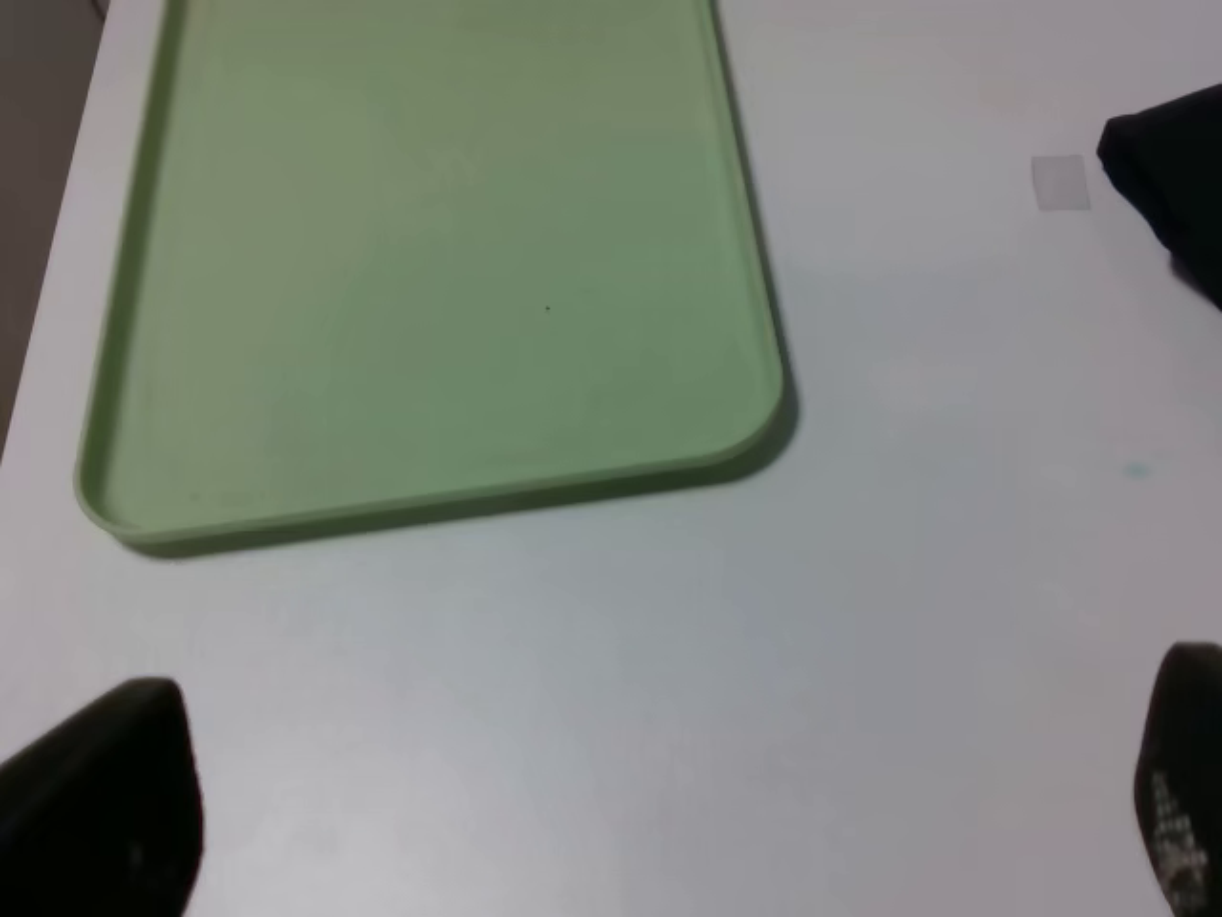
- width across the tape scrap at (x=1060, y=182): 0.8 in
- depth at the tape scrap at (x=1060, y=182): 18.4 in
